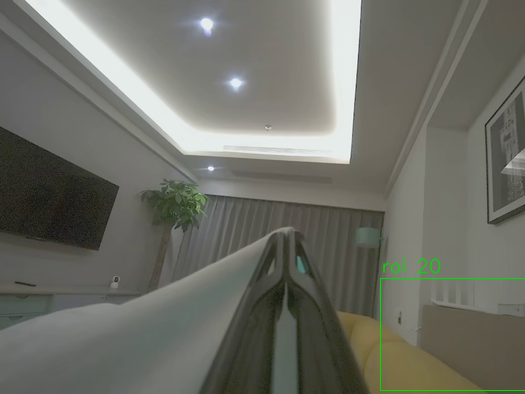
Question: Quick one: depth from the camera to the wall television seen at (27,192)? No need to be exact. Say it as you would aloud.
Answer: Two hundred twenty-three centimetres

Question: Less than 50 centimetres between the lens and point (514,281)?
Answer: No

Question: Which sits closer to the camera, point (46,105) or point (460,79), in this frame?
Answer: Point (460,79)

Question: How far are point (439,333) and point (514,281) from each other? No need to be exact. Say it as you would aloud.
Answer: Forty centimetres

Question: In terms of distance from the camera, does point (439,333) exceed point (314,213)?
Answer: No

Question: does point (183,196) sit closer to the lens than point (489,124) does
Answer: No

